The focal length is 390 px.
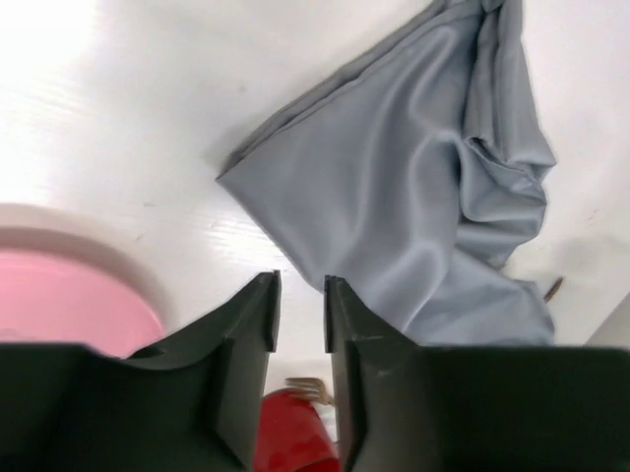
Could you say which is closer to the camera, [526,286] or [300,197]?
[300,197]

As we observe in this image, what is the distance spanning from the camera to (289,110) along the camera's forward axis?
251 mm

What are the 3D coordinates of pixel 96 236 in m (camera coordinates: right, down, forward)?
(-0.140, -0.002, 0.246)

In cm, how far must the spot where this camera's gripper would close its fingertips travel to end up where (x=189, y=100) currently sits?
14.2

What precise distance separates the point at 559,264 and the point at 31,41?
58.4 cm

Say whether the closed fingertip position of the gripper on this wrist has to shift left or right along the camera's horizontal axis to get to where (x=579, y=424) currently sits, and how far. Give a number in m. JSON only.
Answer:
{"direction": "right", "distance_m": 0.027}

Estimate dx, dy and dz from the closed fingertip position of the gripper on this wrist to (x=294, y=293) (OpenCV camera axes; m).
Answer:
(-0.012, 0.031, 0.192)

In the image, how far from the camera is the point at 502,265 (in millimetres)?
460

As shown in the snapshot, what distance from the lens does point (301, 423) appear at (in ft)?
1.255

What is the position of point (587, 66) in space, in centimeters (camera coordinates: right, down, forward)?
(24.3, -15.5, 34.2)

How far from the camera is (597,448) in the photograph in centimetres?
2.9

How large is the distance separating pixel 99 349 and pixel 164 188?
0.140 meters

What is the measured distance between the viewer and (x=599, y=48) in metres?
0.337

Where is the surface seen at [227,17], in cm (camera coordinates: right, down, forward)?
(-4.8, -12.3, 21.2)

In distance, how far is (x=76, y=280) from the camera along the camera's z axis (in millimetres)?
256

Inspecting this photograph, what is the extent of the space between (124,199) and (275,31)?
13.7 cm

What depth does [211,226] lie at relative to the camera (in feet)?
0.905

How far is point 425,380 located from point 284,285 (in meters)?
0.302

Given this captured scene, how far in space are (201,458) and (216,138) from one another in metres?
0.208

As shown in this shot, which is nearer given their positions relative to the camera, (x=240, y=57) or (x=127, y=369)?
(x=127, y=369)

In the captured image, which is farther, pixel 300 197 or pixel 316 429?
pixel 316 429

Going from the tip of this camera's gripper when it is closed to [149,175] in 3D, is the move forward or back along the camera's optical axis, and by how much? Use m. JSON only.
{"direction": "forward", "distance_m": 0.090}

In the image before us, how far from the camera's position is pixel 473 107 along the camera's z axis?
30.3 cm

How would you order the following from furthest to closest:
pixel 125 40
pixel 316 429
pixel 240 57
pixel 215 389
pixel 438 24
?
1. pixel 316 429
2. pixel 438 24
3. pixel 240 57
4. pixel 125 40
5. pixel 215 389

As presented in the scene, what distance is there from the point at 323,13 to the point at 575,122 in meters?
0.290

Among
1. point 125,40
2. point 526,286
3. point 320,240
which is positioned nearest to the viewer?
point 125,40

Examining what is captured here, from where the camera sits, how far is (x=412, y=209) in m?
0.322
